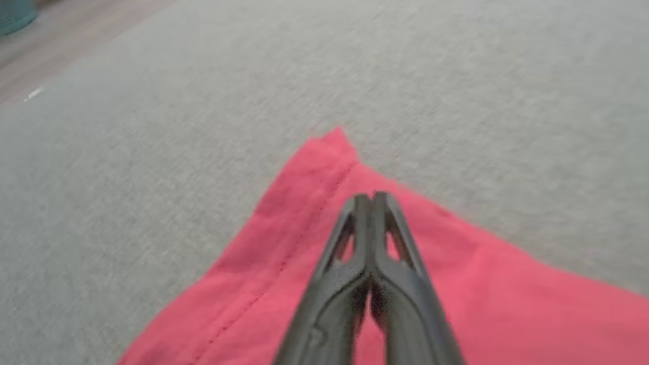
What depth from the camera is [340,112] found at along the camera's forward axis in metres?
0.233

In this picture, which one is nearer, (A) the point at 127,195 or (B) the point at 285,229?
(B) the point at 285,229

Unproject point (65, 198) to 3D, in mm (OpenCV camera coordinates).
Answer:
(-145, 8, 256)

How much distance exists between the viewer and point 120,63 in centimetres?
35.8

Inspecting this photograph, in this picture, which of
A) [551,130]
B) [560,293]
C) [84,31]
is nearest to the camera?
[560,293]

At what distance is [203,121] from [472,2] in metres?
0.195

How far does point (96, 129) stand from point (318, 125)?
16.1 centimetres

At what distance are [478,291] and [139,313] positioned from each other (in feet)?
0.457

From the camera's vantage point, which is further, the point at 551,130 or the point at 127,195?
the point at 127,195

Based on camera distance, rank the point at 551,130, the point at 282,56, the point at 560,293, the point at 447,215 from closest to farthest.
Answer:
the point at 560,293, the point at 447,215, the point at 551,130, the point at 282,56

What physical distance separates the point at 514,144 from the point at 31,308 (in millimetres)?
238

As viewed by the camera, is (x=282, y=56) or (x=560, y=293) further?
(x=282, y=56)

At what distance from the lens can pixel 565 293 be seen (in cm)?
13.2

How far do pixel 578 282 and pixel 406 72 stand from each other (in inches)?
5.75

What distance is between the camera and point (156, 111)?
286 millimetres

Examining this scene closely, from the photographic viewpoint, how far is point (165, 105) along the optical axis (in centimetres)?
28.9

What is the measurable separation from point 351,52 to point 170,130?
122 millimetres

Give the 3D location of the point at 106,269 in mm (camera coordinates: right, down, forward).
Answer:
(-101, 40, 215)

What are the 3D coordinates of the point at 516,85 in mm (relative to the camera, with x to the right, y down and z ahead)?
(99, -50, 211)

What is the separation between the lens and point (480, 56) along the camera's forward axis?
23.4 cm

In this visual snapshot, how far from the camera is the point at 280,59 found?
0.946 ft

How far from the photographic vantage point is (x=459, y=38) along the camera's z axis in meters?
0.251

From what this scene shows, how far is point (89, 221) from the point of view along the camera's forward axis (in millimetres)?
238
